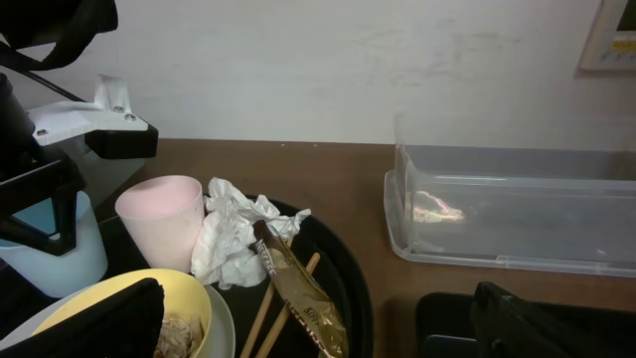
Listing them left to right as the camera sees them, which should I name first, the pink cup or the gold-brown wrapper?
The pink cup.
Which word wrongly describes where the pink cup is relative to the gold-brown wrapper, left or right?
Right.
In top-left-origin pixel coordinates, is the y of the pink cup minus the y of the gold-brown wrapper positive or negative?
Negative.
